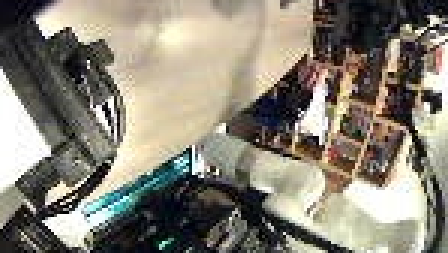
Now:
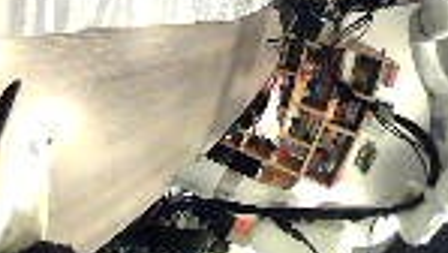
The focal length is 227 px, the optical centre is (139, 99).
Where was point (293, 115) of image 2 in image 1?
[342, 113]
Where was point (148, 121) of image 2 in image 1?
[152, 75]
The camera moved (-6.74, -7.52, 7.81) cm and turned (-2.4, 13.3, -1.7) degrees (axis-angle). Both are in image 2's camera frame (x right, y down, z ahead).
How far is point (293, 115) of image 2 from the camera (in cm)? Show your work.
Same point in image 1: (342, 113)
Lens distortion: too large to triangulate
Estimated depth ~ 208.9 cm
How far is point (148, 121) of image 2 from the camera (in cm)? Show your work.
Same point in image 1: (152, 75)
Lens distortion: small
With the camera's turn undone = (152, 75) rotated by (2.4, -13.3, 1.7) degrees = (100, 65)
Shift in y = 65 - 121 = -56 px
Pixels from centre = 65 - 99 = -34 px
Depth = (focal length * move down - pixels from centre * move ahead) / shift = (227 * (-7.52) - (-34) * 7.81) / (-56) = (-1707.04 - (-265.54)) / (-56) = -1441.5 / (-56) = 25.7 cm
